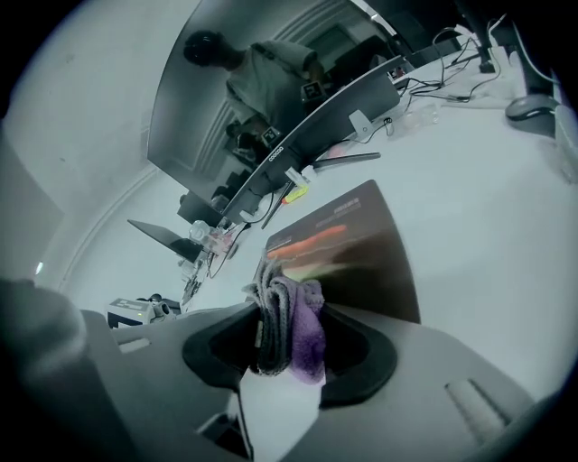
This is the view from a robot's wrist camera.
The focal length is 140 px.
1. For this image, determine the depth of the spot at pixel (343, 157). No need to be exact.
Approx. 24 cm
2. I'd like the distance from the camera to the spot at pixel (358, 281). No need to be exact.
Approx. 10 cm
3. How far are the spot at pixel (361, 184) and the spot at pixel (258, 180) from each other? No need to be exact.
Approx. 29 cm
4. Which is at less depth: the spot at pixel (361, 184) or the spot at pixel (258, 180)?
The spot at pixel (361, 184)
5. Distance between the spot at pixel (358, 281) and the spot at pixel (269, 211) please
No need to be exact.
Approx. 36 cm
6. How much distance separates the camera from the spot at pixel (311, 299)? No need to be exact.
Approx. 10 cm
